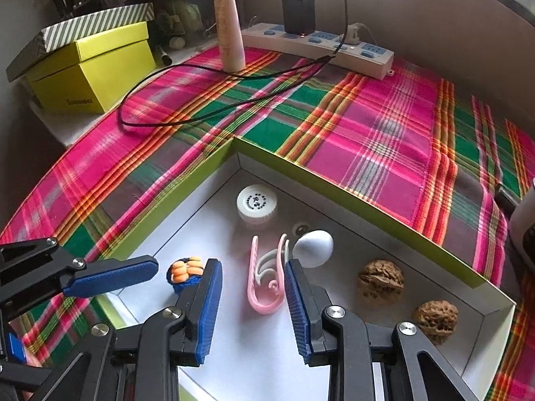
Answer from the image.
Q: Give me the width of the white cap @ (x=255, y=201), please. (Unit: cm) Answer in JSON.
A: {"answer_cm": 2.6}
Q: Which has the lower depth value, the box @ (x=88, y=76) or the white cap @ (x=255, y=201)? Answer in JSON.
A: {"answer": "white cap"}
